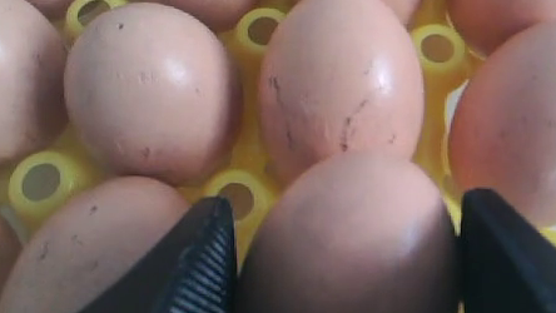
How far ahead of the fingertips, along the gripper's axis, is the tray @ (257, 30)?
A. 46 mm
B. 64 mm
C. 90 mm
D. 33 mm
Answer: B
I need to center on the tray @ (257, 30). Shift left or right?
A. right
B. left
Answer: B
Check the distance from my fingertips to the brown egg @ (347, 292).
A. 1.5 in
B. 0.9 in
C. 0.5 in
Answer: B
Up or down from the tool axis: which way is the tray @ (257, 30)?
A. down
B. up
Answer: B
